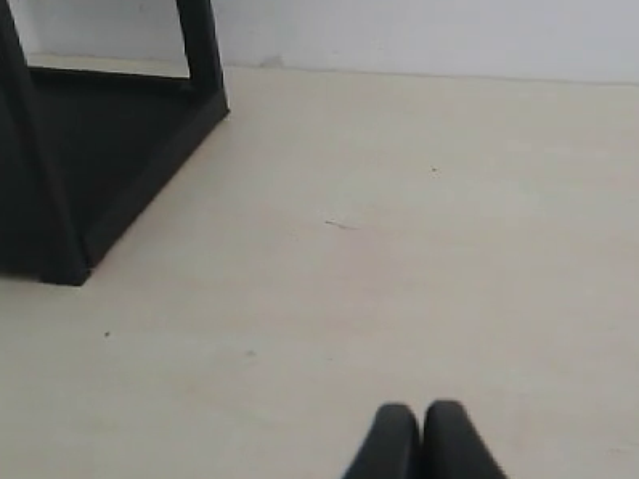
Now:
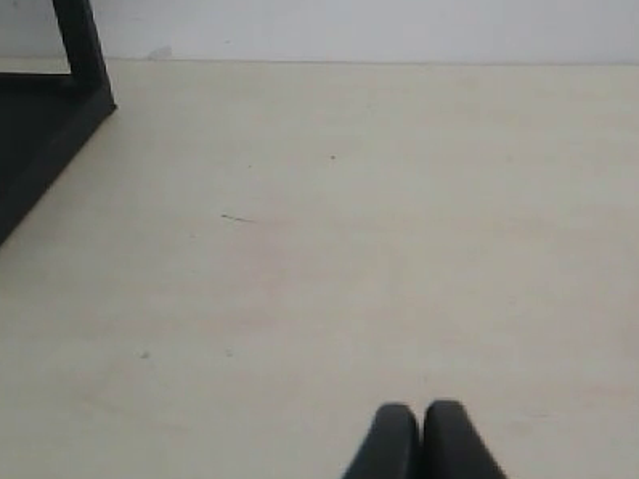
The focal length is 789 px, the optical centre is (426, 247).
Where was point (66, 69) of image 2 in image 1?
[186, 73]
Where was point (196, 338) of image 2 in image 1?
[296, 339]
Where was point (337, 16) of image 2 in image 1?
[445, 30]
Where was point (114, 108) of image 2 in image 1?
[228, 112]
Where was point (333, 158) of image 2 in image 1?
[434, 170]
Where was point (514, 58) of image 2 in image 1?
[621, 77]
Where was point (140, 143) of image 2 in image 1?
[250, 147]
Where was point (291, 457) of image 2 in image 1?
hidden
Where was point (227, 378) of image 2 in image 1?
[323, 381]
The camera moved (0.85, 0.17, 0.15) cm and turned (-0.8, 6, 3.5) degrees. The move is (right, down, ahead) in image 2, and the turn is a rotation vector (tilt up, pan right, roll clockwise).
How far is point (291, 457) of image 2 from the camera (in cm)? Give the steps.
In image 1: hidden, so can't triangulate
Estimated depth ≈ 33.7 cm
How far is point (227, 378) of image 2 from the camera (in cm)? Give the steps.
In image 1: (323, 381)
Lens distortion: small
With the camera's turn undone = (323, 381) rotated by (0.8, -6, -3.5) degrees = (246, 381)
Disparity in x = 246 - 227 = 19 px
Pixels from centre = 246 - 426 = -180 px
Depth = (focal length * move right - pixels from centre * move ahead) / disparity = (789 * 0.85 - (-180) * 0.15) / 19 = (670.65 - (-27)) / 19 = 697.65 / 19 = 36.7 cm
